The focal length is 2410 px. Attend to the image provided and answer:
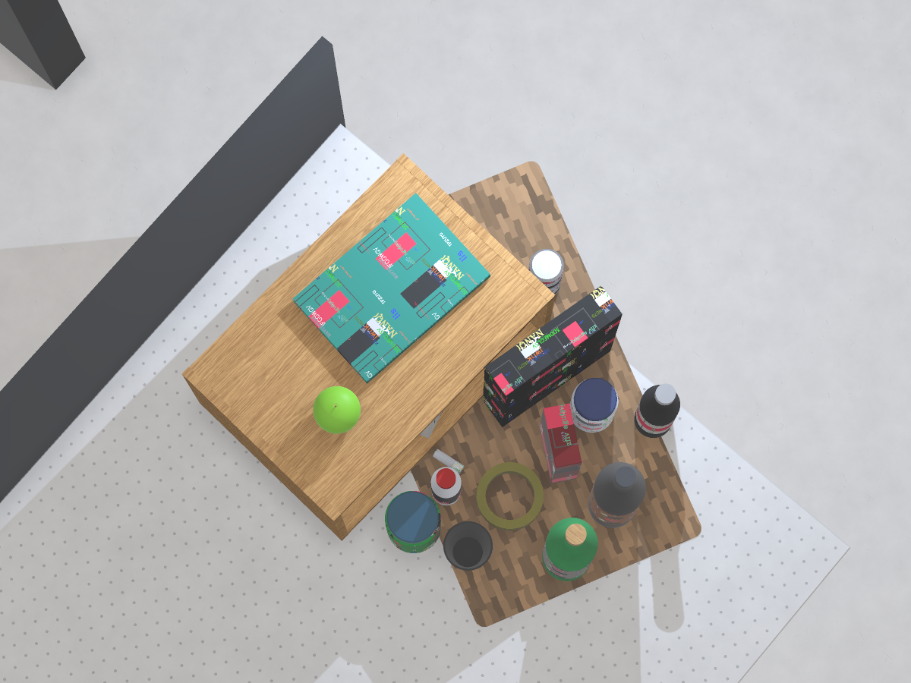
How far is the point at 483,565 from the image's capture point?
12.280 feet

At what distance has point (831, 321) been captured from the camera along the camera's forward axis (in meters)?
4.53

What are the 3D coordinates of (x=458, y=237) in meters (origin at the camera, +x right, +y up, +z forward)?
(0.004, 0.155, 3.585)

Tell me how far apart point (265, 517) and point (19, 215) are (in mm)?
1093

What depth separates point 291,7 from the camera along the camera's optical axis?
182.98 inches

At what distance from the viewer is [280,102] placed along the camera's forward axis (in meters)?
3.50

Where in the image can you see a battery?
(448, 461)

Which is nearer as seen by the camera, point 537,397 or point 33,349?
point 537,397

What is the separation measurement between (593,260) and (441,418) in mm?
870

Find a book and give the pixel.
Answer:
(391, 287)

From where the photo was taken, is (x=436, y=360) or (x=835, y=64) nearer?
(x=436, y=360)

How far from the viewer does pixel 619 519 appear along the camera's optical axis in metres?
3.65

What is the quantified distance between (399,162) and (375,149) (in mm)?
993

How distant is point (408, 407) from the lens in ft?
11.60

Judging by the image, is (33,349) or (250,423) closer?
(250,423)

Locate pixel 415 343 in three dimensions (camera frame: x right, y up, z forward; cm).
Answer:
(-5.9, -0.3, 355.4)

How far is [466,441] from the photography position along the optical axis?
378.1 cm

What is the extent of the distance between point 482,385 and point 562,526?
33.4 cm

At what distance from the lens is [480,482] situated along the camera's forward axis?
147.41 inches
